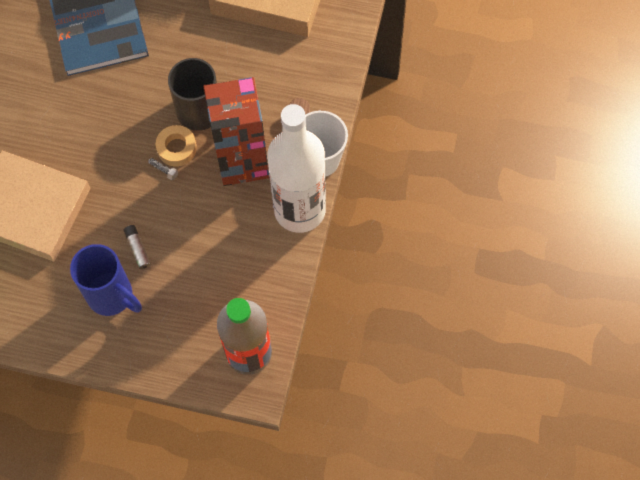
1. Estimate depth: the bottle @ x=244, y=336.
1.56m.
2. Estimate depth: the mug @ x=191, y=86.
1.84m.
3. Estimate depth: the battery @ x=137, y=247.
1.75m.
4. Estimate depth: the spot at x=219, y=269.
1.76m.
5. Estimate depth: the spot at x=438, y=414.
2.30m.
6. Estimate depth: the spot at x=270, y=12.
1.86m.
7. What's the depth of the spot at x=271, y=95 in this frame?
1.86m.
